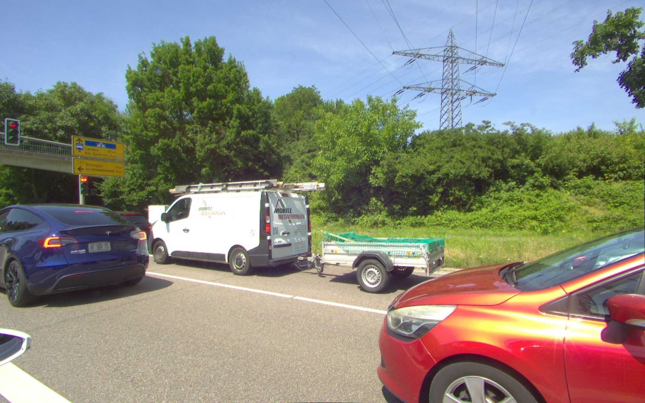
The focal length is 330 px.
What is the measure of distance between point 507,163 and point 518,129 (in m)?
1.76

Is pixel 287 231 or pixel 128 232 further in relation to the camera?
pixel 287 231

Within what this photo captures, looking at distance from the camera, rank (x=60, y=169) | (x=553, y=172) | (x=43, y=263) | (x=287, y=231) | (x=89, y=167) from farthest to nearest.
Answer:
(x=60, y=169) → (x=89, y=167) → (x=553, y=172) → (x=287, y=231) → (x=43, y=263)

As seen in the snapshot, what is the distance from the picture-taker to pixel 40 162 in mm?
28510

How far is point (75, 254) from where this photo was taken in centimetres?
516

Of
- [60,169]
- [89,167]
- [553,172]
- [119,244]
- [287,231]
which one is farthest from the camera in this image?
[60,169]

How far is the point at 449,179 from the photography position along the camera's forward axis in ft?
57.2

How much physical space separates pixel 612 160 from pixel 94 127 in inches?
1720

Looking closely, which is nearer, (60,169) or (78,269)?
(78,269)

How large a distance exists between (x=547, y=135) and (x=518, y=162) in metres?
1.98

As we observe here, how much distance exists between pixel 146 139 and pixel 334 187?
16063 millimetres

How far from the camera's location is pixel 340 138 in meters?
20.0

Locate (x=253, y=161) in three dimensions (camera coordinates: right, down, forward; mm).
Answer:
(-5454, -3551, 26028)

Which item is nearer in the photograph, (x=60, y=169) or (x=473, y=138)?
(x=473, y=138)

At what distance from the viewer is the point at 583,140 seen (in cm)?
1979

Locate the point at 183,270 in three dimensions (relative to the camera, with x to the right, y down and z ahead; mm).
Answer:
(-3520, 1513, 8309)

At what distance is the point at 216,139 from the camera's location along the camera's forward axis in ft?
73.9

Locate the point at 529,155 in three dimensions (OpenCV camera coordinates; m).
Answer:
(11.10, -2.69, 17.74)

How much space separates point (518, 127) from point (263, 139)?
16297mm

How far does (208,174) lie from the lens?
77.9 ft

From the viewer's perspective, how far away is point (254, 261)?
7.29m

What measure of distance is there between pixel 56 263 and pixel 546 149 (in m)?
20.7

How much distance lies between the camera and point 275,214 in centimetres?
756
